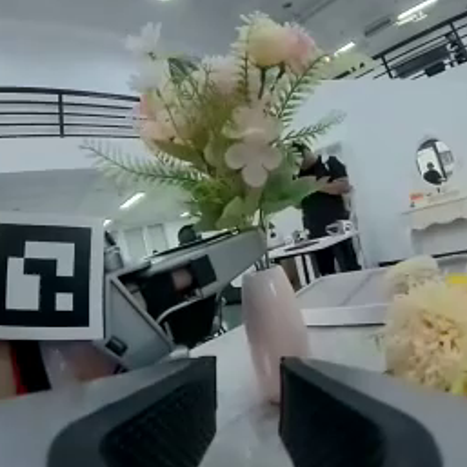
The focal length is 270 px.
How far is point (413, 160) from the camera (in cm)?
298.3
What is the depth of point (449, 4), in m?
4.839
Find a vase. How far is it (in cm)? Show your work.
Position in the image: (271, 329)
Opposite edges: (247, 342), (307, 327)
Size in pixels = √((307 − 247)² + (342 − 327)²) = 62 px
Actual size ≈ 5.5 cm
Depth = focal length × actual size ÷ size in pixels = 270 × 5.5 ÷ 62 = 24.0 cm
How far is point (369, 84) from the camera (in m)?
3.235
